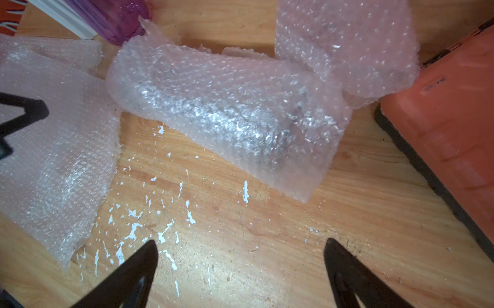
Give the two-axis move, ignoring depth, that centers the gripper on the orange plastic case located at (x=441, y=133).
right by 6.9in, up by 1.3in
how far to the translucent purple vase from gripper tips in each direction
left by 9.2in, up by 5.8in, forward by 12.8in
Tell me how much farther the gripper must advance to line up with the orange plastic case.
3.2in
